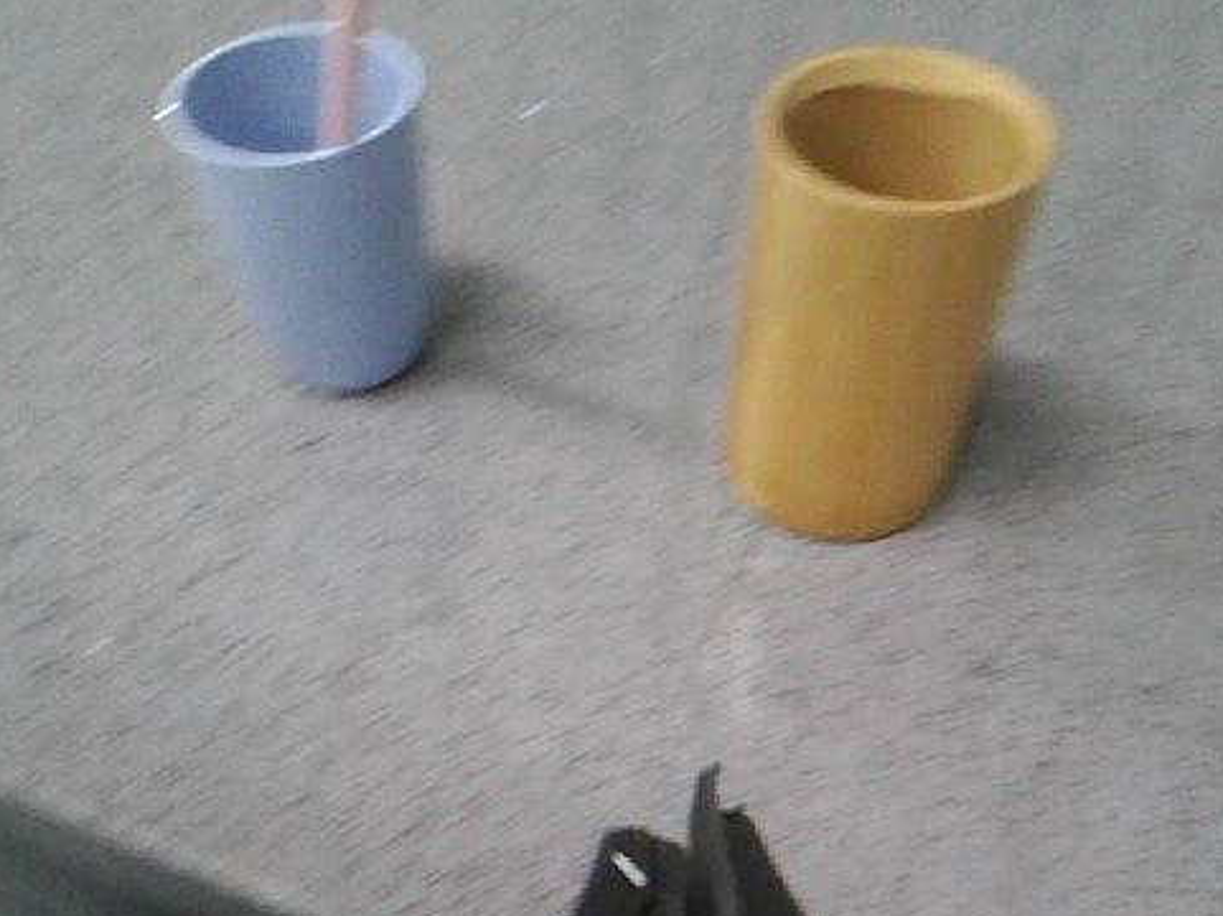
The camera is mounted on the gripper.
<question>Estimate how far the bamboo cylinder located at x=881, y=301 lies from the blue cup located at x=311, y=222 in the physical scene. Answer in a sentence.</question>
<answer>The distance of the blue cup located at x=311, y=222 from the bamboo cylinder located at x=881, y=301 is about 0.182 m.</answer>
